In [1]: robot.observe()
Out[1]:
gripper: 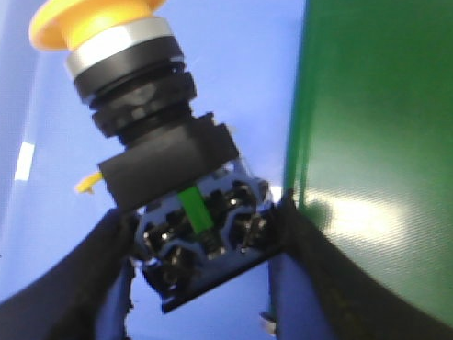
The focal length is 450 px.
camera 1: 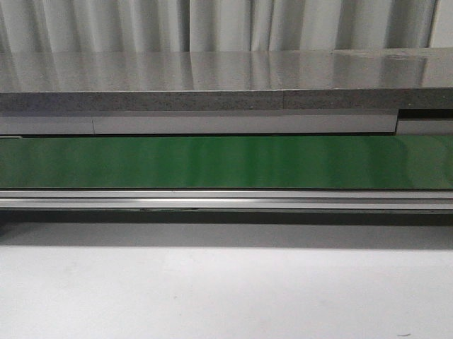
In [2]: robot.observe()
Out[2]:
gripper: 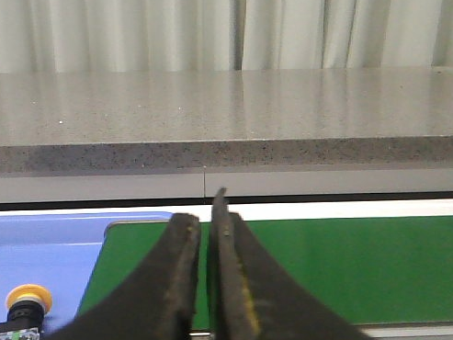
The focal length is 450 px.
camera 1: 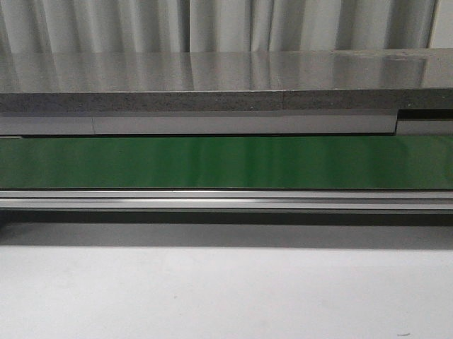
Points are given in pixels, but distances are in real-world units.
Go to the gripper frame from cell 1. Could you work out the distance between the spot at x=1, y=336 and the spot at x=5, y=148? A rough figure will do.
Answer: approx. 0.22 m
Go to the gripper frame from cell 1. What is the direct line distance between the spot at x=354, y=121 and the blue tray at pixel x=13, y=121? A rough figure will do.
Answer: approx. 0.20 m
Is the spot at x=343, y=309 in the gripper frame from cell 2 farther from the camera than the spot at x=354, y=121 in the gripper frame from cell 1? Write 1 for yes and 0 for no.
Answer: 1
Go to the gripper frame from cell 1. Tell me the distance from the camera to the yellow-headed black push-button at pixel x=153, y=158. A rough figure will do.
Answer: approx. 0.11 m
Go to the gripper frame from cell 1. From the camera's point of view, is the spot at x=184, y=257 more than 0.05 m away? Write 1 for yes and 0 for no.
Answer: 1
